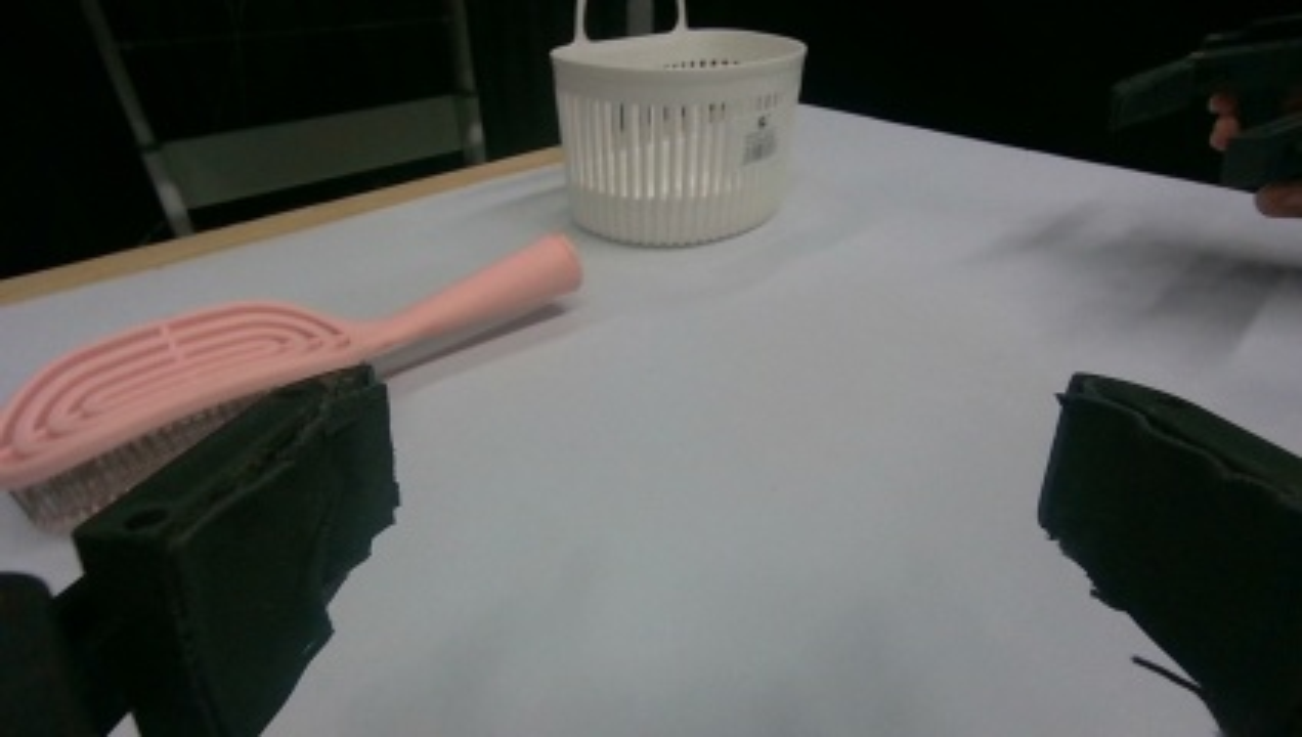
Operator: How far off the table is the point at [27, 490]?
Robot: 0.016 m
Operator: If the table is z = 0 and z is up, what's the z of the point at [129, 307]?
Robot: 0.000 m
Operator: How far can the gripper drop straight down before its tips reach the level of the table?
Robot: 0.096 m
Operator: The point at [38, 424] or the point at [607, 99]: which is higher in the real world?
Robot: The point at [607, 99]
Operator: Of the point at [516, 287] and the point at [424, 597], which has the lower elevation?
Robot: The point at [424, 597]
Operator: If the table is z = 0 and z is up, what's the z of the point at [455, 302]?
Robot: 0.027 m
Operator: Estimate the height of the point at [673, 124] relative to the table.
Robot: 0.074 m
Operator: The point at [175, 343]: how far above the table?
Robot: 0.032 m
